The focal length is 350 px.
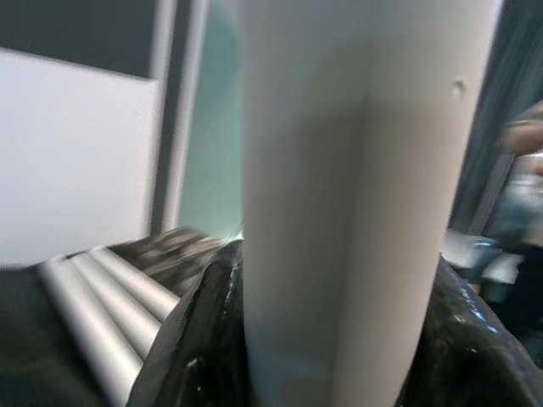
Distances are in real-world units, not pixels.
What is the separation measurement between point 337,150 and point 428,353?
0.125ft

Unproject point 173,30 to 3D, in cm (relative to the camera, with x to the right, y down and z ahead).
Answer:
(-20.1, -33.7, 67.7)

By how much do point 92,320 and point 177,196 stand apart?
1.447 ft

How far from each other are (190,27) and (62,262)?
515 millimetres

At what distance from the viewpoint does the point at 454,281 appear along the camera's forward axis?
0.068 meters

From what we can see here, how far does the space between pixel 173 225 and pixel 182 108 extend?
27.2 centimetres

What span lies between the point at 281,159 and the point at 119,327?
42.5cm

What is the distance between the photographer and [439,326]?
0.195 feet

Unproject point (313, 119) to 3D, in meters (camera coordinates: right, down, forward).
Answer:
(0.006, -0.012, 0.052)

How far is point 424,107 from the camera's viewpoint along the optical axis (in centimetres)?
5.2

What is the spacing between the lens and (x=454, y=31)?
0.048m

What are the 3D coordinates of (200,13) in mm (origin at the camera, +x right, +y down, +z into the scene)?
(-159, -401, 728)

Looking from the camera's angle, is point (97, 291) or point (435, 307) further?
point (97, 291)

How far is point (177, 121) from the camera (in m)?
0.761

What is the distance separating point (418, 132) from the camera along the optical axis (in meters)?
0.053

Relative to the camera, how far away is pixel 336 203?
5.5 cm

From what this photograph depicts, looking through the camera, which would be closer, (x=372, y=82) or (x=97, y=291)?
(x=372, y=82)

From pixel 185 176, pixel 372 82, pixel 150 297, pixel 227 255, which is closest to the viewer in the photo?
pixel 372 82

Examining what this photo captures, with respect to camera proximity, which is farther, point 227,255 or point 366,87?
point 227,255

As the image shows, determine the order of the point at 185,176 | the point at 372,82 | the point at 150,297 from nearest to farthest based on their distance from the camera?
the point at 372,82, the point at 150,297, the point at 185,176

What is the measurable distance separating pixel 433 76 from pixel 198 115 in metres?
0.811

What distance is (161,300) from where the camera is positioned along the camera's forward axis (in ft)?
1.491

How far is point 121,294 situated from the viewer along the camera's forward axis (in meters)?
0.463
